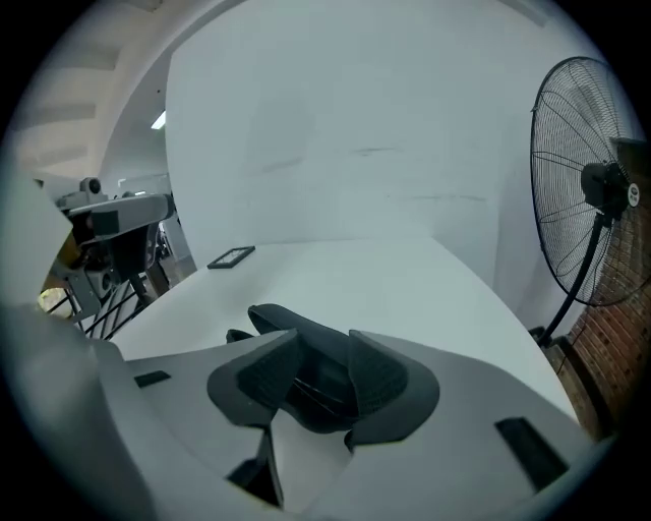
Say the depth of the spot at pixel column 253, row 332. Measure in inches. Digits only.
8.4
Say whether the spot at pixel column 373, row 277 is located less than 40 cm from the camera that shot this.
yes
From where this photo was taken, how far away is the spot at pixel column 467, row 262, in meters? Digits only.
0.466
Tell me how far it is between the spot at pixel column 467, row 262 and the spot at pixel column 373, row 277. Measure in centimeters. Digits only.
47.5
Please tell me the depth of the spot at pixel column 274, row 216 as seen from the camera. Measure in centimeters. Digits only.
54.6
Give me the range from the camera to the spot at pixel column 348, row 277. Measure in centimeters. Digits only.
32.3
